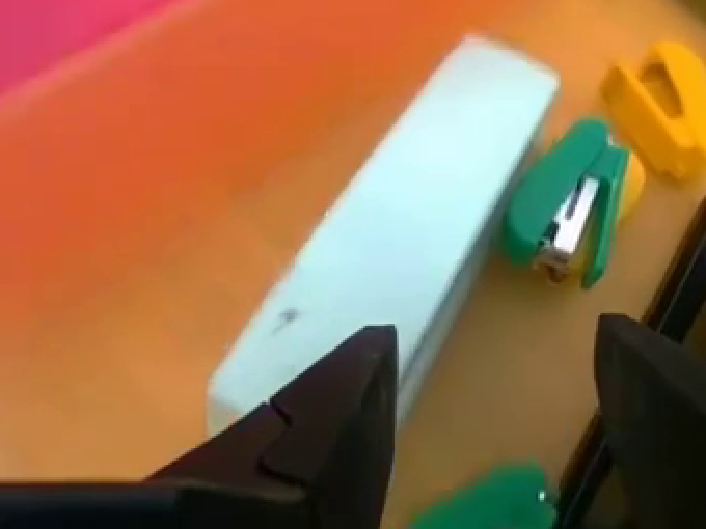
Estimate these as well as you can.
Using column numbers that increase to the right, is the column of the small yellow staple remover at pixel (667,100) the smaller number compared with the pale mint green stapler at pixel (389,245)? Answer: no
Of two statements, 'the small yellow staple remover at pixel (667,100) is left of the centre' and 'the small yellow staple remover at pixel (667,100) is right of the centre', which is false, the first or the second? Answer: the first
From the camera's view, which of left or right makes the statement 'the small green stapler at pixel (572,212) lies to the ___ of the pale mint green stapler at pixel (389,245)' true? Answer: right
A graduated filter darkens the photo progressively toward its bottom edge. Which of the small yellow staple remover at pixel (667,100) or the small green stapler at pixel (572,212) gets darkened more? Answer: the small green stapler
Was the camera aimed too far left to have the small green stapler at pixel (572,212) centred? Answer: yes
